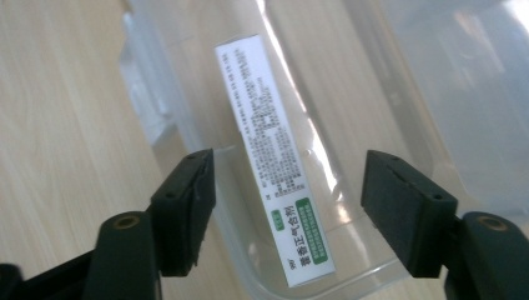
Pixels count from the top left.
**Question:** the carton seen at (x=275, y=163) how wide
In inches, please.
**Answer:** 1.0in

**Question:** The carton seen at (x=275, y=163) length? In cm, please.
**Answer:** 14.0cm

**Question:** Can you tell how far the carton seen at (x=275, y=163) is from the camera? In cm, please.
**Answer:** 15.1cm

